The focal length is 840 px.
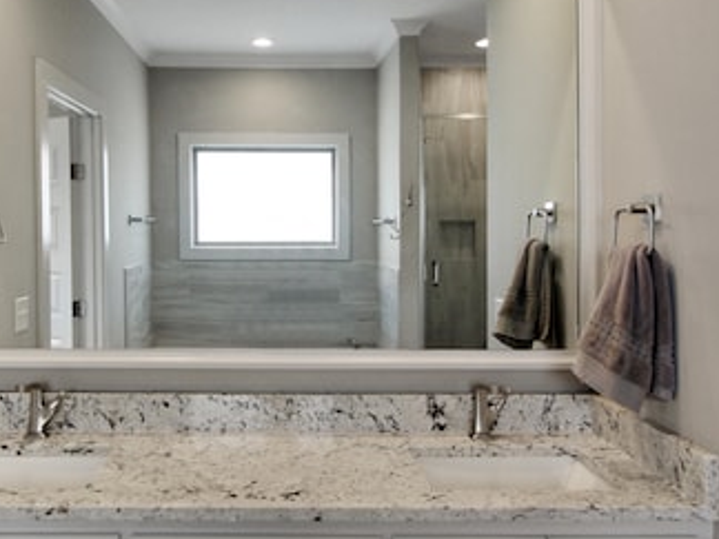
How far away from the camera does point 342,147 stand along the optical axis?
7.15ft

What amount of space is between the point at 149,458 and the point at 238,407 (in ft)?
1.01

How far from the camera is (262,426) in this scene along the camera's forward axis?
6.86 ft

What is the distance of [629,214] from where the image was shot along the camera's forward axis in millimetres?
2004

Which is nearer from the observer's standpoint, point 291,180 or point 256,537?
point 256,537

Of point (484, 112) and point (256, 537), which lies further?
point (484, 112)

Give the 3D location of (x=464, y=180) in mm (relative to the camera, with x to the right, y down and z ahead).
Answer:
(263, -223, 2190)

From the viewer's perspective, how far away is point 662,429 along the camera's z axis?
1.81m

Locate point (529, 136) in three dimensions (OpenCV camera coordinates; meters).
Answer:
(0.43, -0.33, 2.21)

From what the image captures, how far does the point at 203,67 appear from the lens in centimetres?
217

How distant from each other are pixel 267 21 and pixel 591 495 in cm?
138

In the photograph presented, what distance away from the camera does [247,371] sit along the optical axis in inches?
84.2

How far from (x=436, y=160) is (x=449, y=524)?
981 millimetres

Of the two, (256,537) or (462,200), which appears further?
(462,200)

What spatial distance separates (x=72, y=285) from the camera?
2146mm

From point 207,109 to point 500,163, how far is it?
2.50 ft

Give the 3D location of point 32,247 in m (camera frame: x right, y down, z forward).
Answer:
(-0.87, -0.06, 2.16)

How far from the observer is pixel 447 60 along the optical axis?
7.20 feet

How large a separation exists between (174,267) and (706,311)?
4.06 feet

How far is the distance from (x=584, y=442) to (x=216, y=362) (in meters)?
0.93

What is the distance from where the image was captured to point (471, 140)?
2.19 meters
